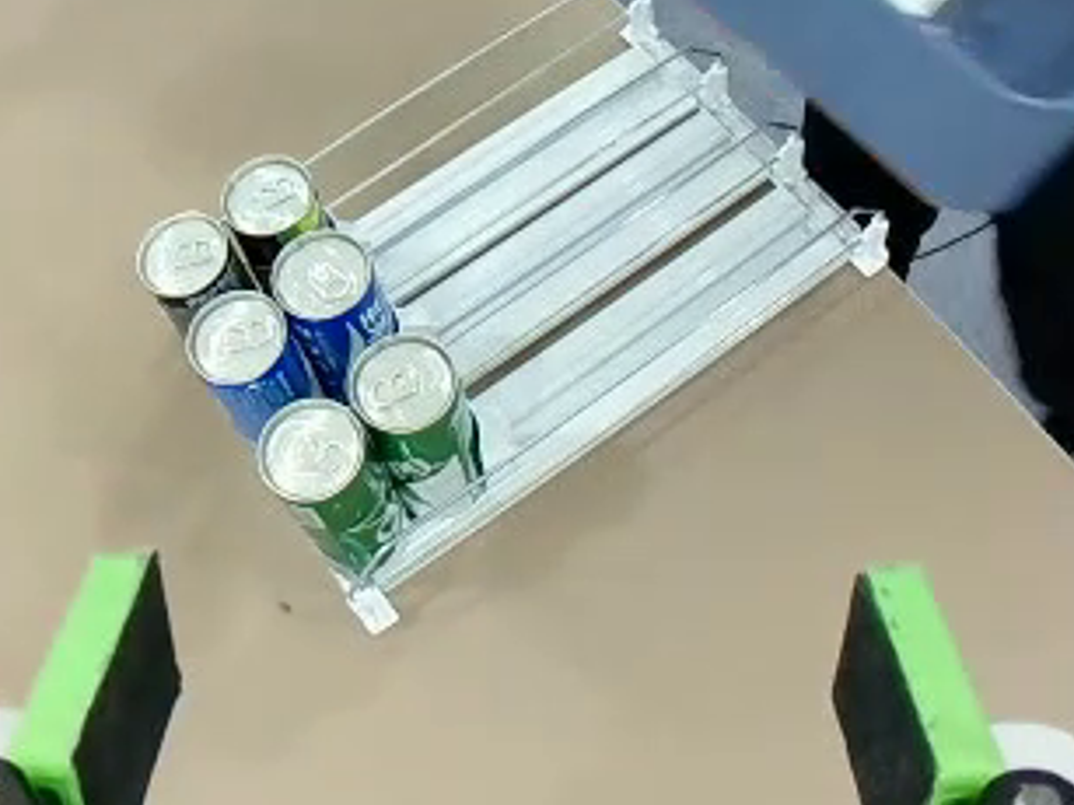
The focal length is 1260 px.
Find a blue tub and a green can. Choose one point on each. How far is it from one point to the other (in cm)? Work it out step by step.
Blue tub: at (1019, 103), depth ≈ 46.1 cm
Green can: at (404, 386), depth ≈ 59.2 cm
Difference in the image plane ≈ 27.6 cm
Depth difference = 59.2 - 46.1 = 13.1 cm
Total distance = √(difference in the image plane² + depth difference²) = √(27.6² + 13.1²) = 30.6 cm
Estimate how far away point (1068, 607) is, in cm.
62.9
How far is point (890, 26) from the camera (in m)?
0.49
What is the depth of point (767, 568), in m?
0.67
